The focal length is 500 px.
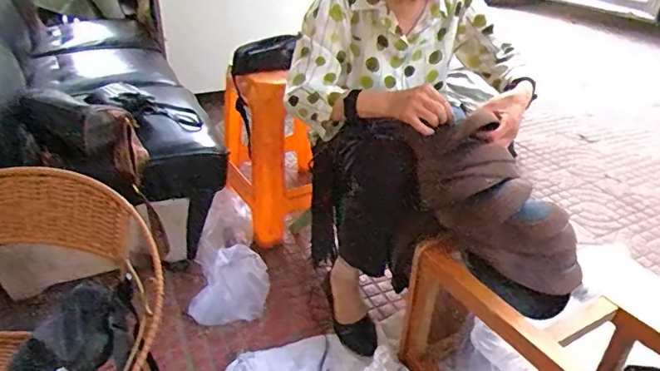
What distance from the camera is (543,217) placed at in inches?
31.25

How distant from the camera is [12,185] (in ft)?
2.583

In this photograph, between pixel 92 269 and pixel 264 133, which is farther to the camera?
pixel 264 133

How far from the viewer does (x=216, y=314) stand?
1183 millimetres

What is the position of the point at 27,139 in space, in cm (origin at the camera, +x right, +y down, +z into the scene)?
(-67.6, -10.3, 110.9)

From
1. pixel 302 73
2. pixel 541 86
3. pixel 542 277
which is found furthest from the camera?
pixel 541 86

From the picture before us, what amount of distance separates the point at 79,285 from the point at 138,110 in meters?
0.444

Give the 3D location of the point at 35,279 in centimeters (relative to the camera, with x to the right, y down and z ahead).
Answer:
(-67.9, 21.7, 114.6)

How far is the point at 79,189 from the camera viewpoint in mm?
797

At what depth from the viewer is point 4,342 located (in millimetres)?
799

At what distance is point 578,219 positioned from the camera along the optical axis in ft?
5.117

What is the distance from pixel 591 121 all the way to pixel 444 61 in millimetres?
1440

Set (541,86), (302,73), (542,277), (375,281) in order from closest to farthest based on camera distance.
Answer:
(542,277) → (302,73) → (375,281) → (541,86)

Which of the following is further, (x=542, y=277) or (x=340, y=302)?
(x=340, y=302)

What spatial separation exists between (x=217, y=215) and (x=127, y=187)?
0.325m

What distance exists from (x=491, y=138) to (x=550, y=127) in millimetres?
1476

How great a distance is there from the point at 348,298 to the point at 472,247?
1.470 ft

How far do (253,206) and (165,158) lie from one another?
436 mm

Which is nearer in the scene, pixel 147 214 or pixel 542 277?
pixel 542 277

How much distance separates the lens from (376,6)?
39.58 inches

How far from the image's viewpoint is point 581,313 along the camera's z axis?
802 mm

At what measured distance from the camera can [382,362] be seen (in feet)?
3.357

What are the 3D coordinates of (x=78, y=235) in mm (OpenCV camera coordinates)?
(-412, 82, 815)
